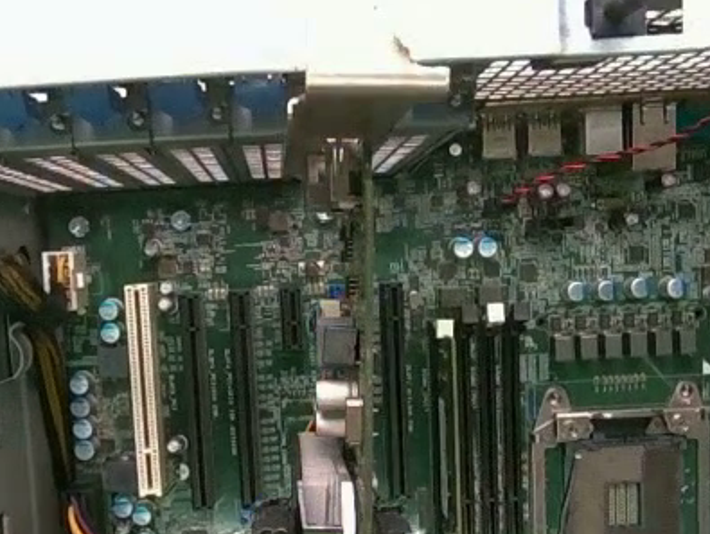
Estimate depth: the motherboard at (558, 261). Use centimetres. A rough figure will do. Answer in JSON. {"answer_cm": 30}
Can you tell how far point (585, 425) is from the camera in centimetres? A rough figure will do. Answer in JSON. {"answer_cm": 30}
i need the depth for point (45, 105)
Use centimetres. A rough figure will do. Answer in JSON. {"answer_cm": 17}
